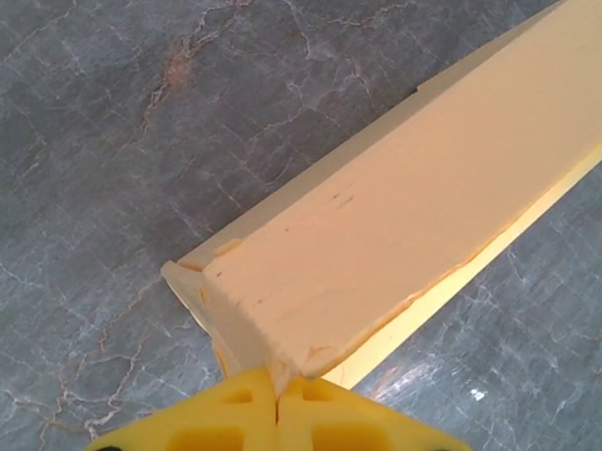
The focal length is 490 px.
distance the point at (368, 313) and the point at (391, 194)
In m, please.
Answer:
I'd say 0.033 metres.
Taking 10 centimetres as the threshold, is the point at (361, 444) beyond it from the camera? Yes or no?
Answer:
No
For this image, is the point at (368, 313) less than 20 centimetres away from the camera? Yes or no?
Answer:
Yes
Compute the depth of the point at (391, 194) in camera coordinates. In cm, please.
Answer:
The camera is 11.9 centimetres from the point at (391, 194).
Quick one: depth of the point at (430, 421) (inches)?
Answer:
Roughly 9.4 inches.
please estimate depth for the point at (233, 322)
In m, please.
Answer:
I'd estimate 0.101 metres.
